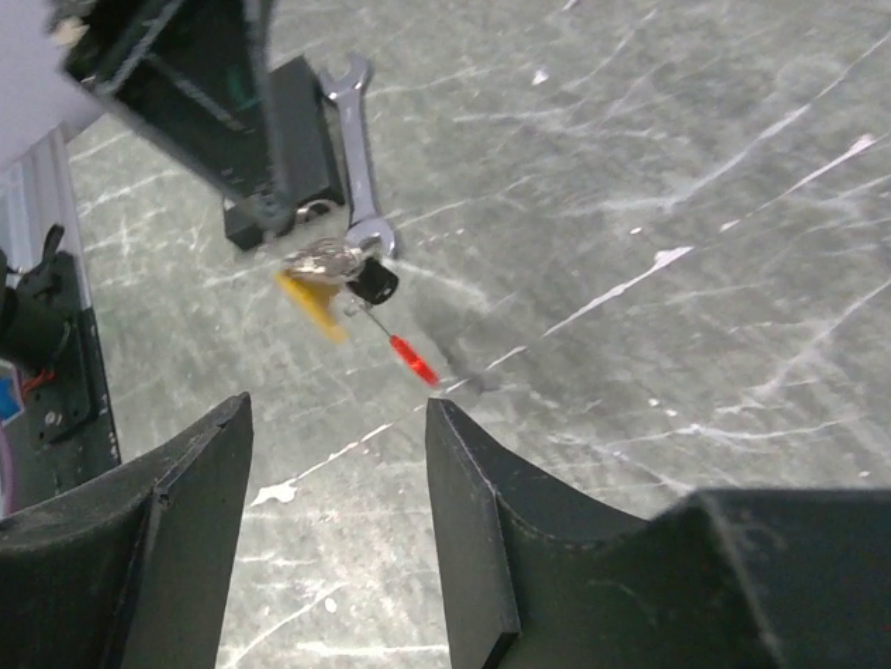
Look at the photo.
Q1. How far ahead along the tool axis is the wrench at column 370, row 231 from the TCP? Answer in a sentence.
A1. Along where the gripper points, the separation between its tips and the wrench at column 370, row 231 is 27.5 centimeters.

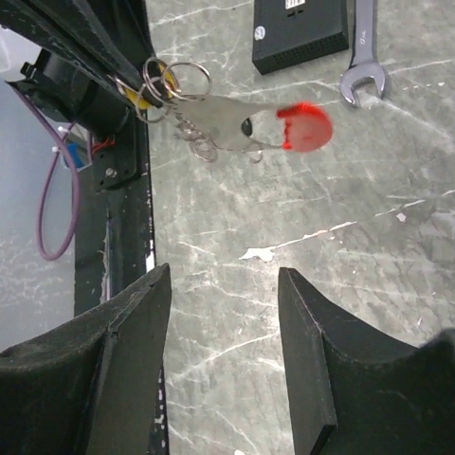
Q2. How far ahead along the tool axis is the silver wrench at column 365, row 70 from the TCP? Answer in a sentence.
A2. Along where the gripper points, the separation between its tips and the silver wrench at column 365, row 70 is 28.8 centimeters.

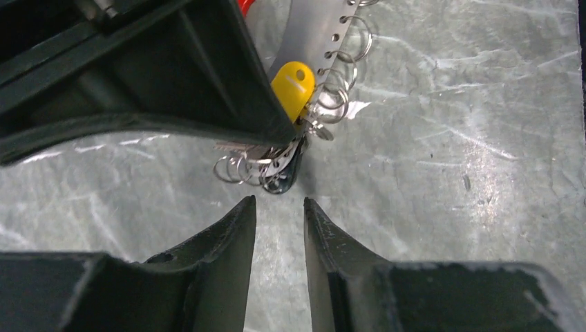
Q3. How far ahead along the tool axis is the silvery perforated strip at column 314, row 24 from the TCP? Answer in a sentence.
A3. Along where the gripper points, the separation between its tips and the silvery perforated strip at column 314, row 24 is 9.2 centimeters.

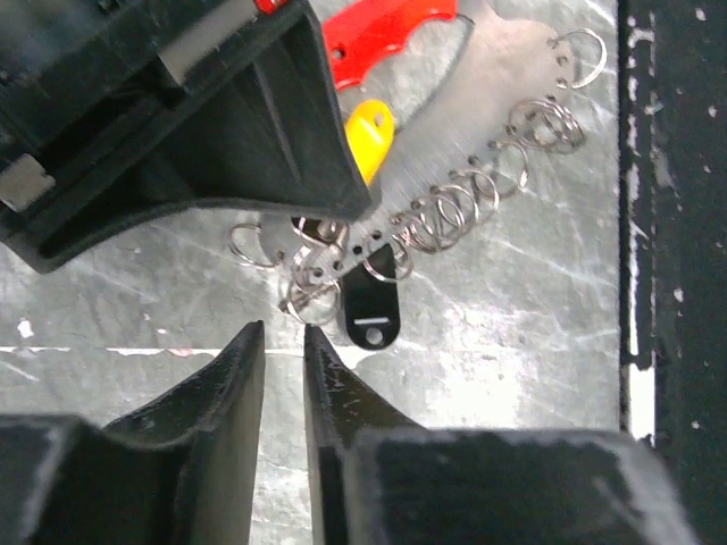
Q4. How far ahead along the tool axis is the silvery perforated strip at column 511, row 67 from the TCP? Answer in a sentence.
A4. Along where the gripper points, the separation between its tips and the silvery perforated strip at column 511, row 67 is 12.0 centimeters.

